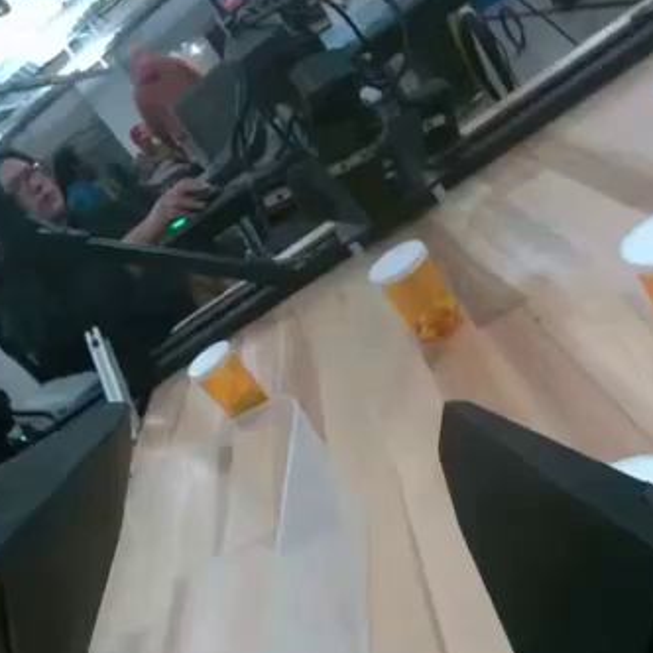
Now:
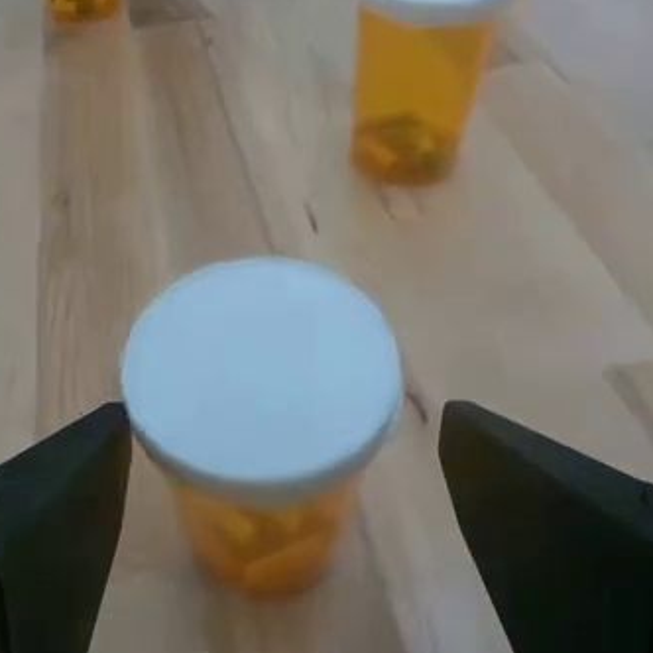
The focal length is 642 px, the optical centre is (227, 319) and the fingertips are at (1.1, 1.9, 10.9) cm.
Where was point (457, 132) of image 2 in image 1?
out of view
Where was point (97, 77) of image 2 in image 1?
[471, 371]
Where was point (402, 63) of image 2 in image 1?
out of view
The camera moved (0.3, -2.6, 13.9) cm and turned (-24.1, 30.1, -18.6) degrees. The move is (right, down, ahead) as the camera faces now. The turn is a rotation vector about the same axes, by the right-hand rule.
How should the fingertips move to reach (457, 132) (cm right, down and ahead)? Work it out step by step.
Same point in image 1: out of view, so can't triangulate
Estimated depth ≈ 21.5 cm
Right of the camera = (x − centre x) × depth ÷ focal length = (457 − 227) × 21.5 ÷ 642 = 7.7 cm
Down from the camera = (y − centre y) × depth ÷ focal length = (132 − 319) × 21.5 ÷ 642 = -6.3 cm
From the fingertips = (right, down, depth) − fingertips = (7.7, -6.3, 21.5) − (1.1, 1.9, 10.9) = (6.6, -8.2, 10.6) cm
Is that point where the fingertips would close? no
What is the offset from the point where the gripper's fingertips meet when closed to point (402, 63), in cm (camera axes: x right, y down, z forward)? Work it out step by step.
Same point in image 1: out of view, so can't triangulate
Estimated depth ≈ 19.4 cm
Right of the camera = (x − centre x) × depth ÷ focal length = (402 − 227) × 19.4 ÷ 642 = 5.3 cm
Down from the camera = (y − centre y) × depth ÷ focal length = (63 − 319) × 19.4 ÷ 642 = -7.7 cm
From the fingertips = (right, down, depth) − fingertips = (5.3, -7.7, 19.4) − (1.1, 1.9, 10.9) = (4.2, -9.6, 8.5) cm
Is that point where the fingertips would close? no
